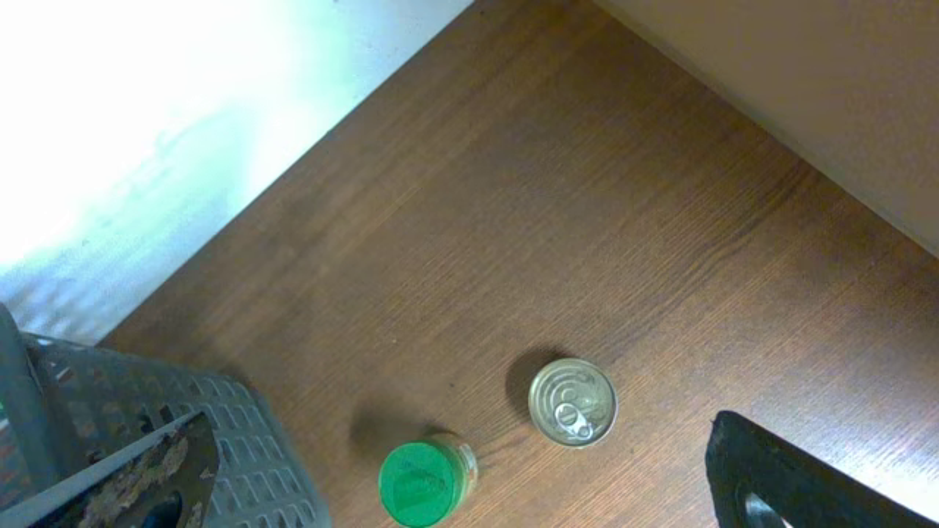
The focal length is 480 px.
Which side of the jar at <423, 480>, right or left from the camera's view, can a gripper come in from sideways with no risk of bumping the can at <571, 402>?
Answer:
Left.
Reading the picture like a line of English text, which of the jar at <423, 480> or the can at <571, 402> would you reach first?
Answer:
The jar.
